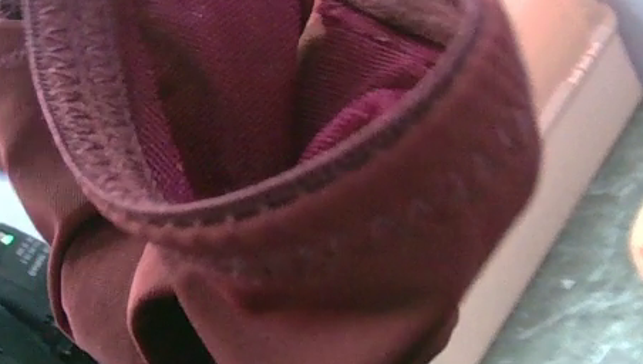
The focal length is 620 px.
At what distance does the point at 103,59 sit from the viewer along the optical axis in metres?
0.070

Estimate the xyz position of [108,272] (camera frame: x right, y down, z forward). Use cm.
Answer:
(-2.9, 1.2, 8.2)

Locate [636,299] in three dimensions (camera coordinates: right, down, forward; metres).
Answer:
(0.257, 0.097, 0.514)

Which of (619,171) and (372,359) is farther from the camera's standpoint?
(619,171)

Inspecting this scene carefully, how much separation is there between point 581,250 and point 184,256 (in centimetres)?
59.6

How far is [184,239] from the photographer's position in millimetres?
61

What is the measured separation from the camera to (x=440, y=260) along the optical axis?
0.069 meters

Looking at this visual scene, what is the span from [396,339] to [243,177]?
1.04 inches

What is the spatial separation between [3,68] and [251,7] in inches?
1.31

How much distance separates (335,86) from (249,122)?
1.1 centimetres

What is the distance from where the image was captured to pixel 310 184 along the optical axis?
0.199 ft

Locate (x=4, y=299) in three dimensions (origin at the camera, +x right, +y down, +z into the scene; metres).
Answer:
(-0.145, 0.054, 0.271)

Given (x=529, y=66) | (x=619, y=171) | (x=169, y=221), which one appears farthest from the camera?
(x=619, y=171)

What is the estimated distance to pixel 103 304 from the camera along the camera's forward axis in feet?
0.270

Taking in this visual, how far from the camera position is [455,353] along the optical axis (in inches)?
21.84

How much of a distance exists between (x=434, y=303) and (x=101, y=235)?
45 millimetres

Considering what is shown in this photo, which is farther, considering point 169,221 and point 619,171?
point 619,171

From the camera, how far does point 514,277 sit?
59.2cm

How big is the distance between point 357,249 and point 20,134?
4.8 centimetres

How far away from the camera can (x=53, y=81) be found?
2.71 inches

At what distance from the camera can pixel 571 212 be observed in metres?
0.639

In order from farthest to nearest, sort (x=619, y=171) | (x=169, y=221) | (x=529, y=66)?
1. (x=619, y=171)
2. (x=529, y=66)
3. (x=169, y=221)

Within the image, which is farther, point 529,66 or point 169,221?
point 529,66
